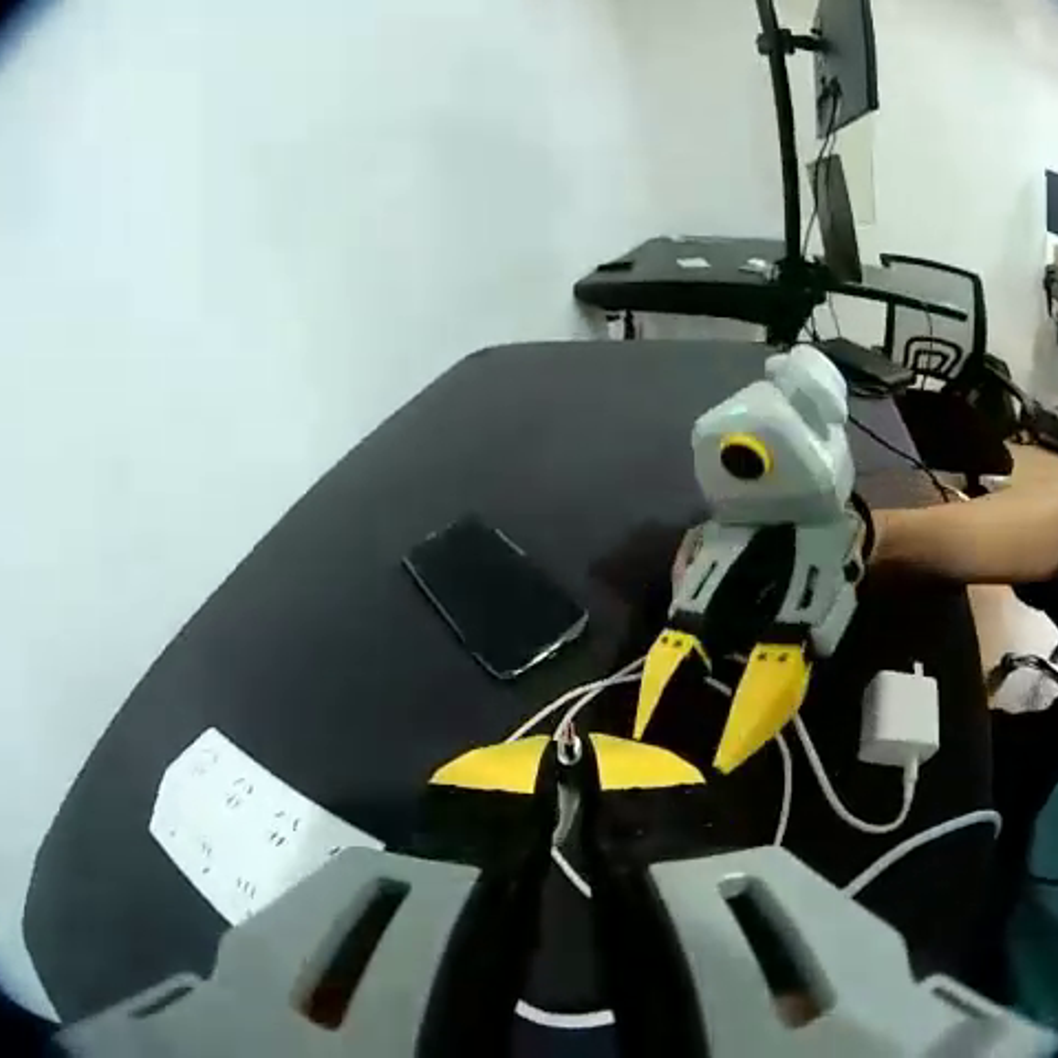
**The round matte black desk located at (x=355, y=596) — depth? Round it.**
Roughly 36 cm.

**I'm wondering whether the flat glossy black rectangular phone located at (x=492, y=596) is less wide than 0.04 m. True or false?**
False.

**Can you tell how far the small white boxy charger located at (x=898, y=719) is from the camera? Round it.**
Roughly 18 cm.

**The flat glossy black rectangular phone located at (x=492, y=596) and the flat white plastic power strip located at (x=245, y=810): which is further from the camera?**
The flat glossy black rectangular phone.

